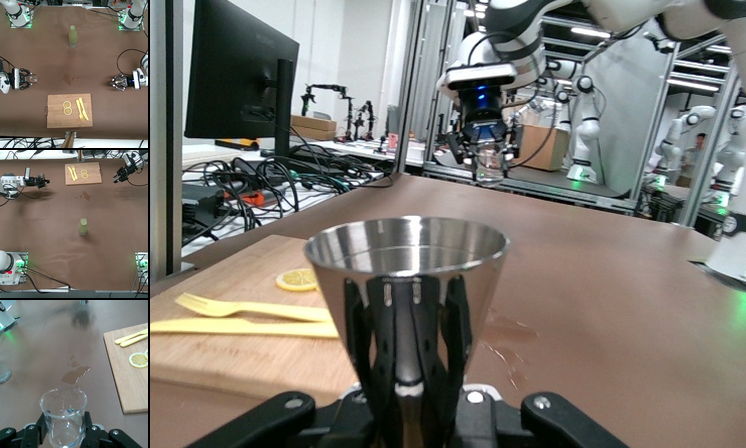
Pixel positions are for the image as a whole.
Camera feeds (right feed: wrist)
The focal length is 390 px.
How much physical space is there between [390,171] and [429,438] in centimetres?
155.2

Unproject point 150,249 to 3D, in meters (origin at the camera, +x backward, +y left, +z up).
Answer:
(-0.424, 0.324, -0.027)

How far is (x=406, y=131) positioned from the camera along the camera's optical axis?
1568 millimetres

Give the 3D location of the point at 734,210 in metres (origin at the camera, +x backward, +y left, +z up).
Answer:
(-0.863, -0.642, 0.028)

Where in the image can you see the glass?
(490, 164)

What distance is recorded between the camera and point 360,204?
98.4 cm

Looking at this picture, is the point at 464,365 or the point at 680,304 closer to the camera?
the point at 464,365

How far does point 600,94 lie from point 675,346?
102.20 inches

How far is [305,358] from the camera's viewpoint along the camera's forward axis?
0.337m

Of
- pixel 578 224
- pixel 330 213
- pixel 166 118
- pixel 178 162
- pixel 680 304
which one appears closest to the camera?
pixel 166 118

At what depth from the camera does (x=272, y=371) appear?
0.314 meters

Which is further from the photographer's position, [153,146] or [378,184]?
[378,184]

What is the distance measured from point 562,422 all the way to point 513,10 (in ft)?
2.107

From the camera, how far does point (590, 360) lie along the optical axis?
44.3 cm

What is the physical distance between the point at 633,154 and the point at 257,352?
2373 mm

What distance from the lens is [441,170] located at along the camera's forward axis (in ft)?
6.912

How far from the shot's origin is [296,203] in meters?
0.853

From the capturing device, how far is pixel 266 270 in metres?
0.487
